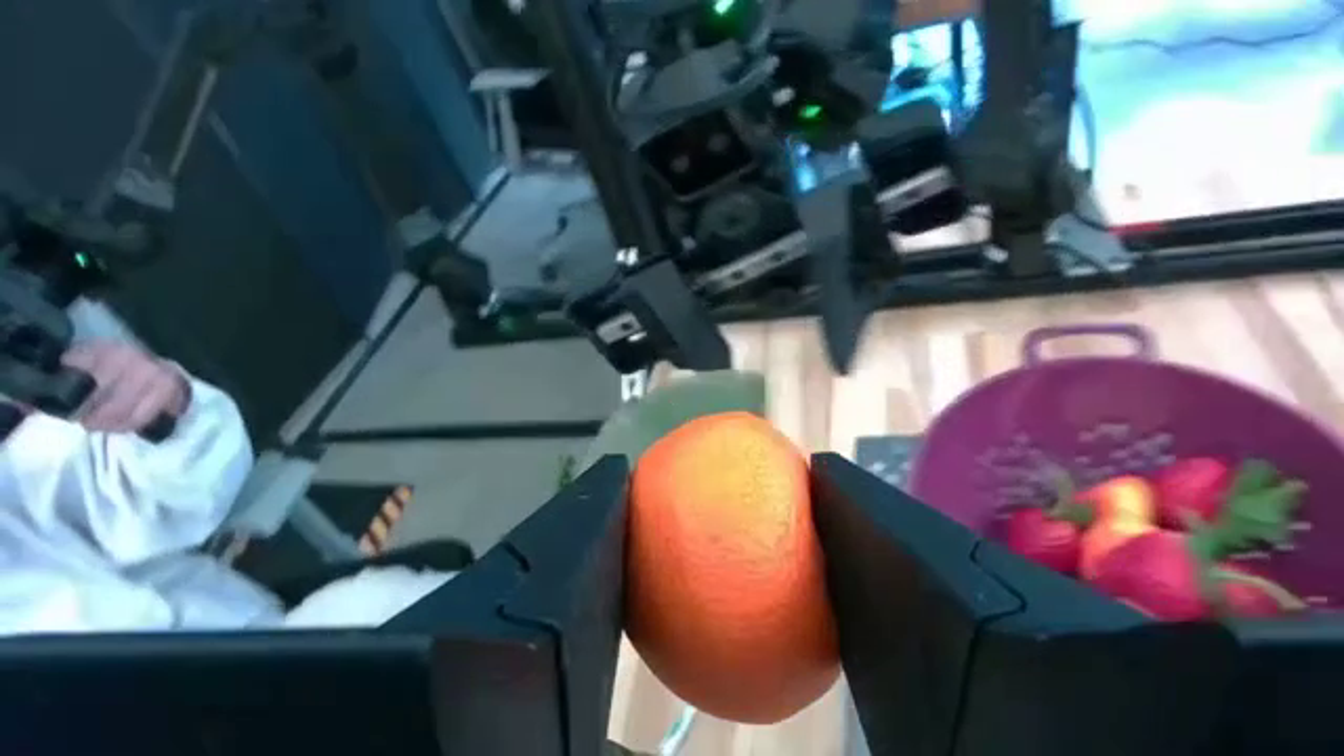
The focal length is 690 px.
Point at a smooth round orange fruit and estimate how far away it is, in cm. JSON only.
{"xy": [729, 626], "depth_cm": 8.6}
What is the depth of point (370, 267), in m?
2.704
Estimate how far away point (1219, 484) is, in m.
0.265
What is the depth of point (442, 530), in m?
1.859
